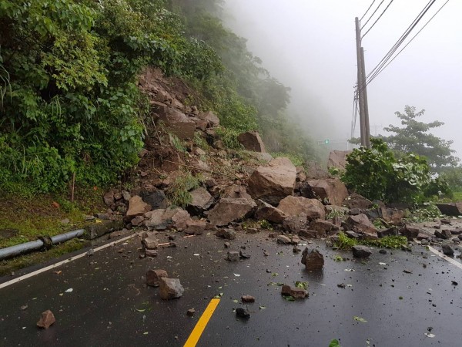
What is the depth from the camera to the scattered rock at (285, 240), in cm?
693.8
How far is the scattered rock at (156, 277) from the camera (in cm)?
448.0
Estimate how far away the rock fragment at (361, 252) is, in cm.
589.1
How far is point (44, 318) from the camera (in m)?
3.39
